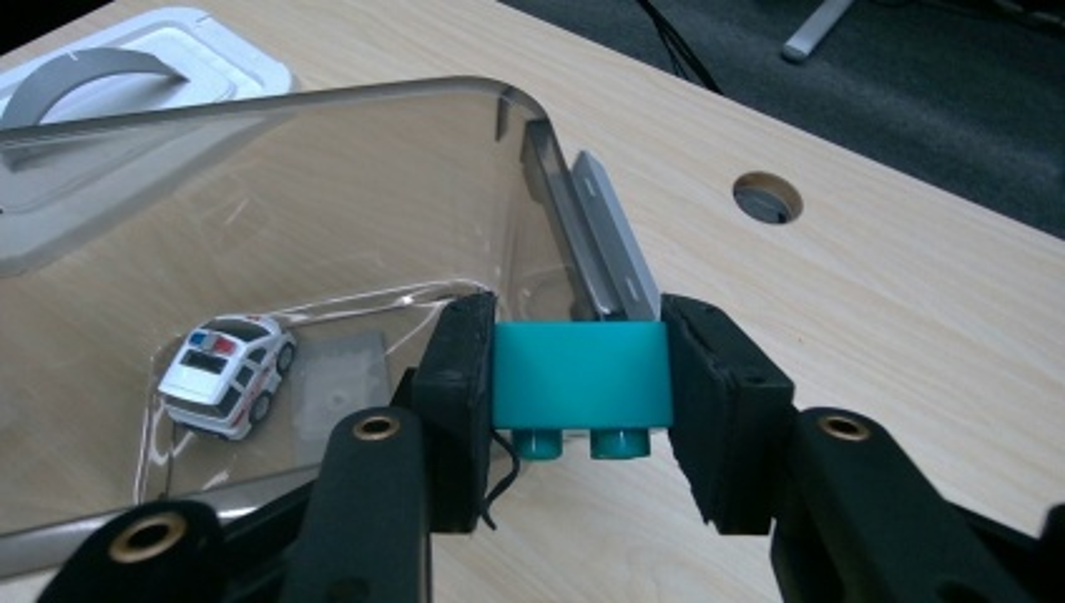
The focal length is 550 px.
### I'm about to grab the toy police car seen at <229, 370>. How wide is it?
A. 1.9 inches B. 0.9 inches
A

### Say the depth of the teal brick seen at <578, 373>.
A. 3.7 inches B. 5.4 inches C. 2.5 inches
A

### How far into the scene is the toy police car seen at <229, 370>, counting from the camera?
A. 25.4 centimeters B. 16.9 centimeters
A

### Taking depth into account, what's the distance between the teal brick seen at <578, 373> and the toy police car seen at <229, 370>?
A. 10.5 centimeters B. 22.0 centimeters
B

